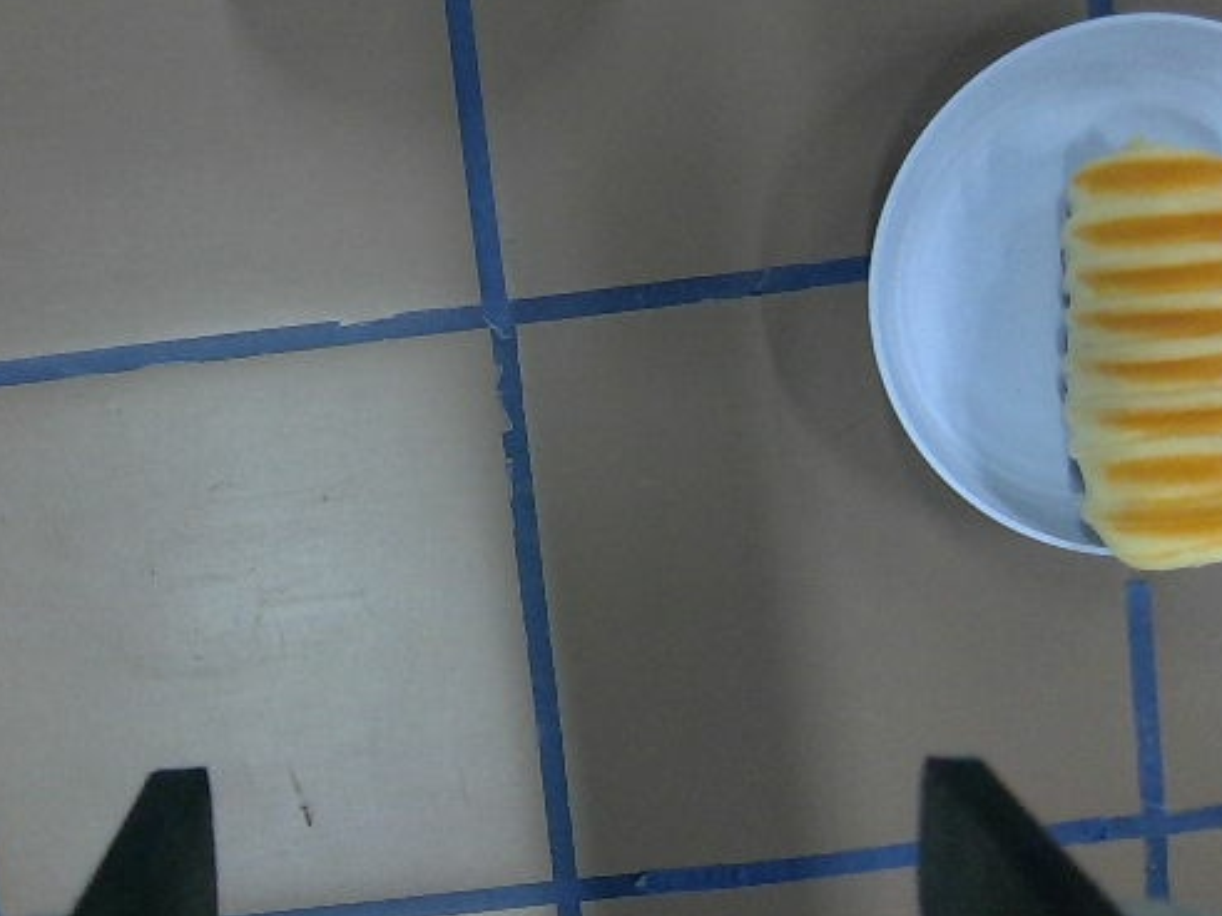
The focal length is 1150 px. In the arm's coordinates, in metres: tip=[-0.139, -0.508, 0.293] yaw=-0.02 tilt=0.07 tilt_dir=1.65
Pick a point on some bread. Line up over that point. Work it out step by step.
Bread: at (1161, 382)
Going straight down, the gripper lands at: (512, 484)
Error right in the picture ≈ 0.224 m
Error up in the picture ≈ 0.039 m
Picture right, in the arm's axes = (cos(yaw), sin(yaw)) = (cos(-0.02), sin(-0.02)) = (1.000, -0.020)
Picture up, in the arm's axes = (-sin(yaw), cos(yaw)) = (0.020, 1.000)
Move = error right · picture right + error up · picture up = 0.224 · (1.000, -0.020) + 0.039 · (0.020, 1.000) = (0.225, 0.035) m
Target = tip + move = (-0.139, -0.508) + (0.225, 0.035) = (0.086, -0.473) m
Length of the move = √(0.225² + 0.035²) = 0.228 m
Lined up already (within 0.02 m)? 0.228 ≥ 0.02, so no
